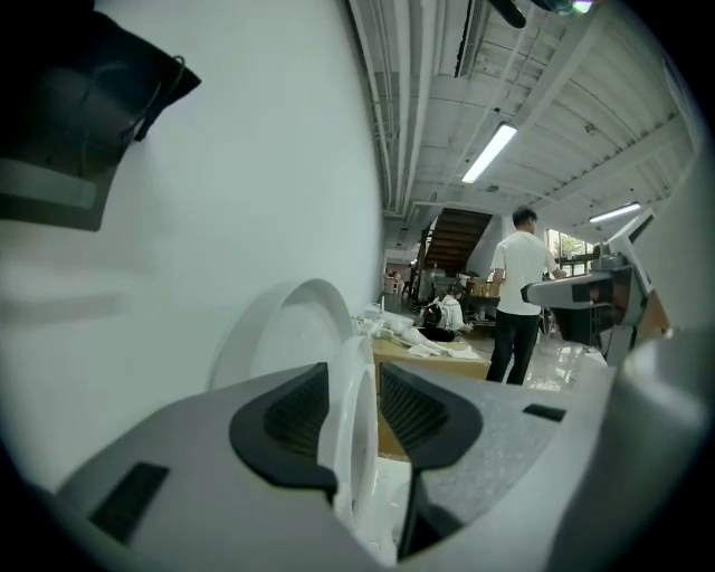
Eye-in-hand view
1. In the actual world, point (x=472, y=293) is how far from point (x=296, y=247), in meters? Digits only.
3.597
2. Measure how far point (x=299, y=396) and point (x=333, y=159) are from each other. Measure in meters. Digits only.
0.840
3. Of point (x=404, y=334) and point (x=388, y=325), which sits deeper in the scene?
point (x=388, y=325)
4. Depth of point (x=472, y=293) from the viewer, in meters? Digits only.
3.003
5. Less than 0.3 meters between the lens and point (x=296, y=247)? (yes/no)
No.
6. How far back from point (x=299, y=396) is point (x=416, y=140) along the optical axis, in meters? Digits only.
1.386
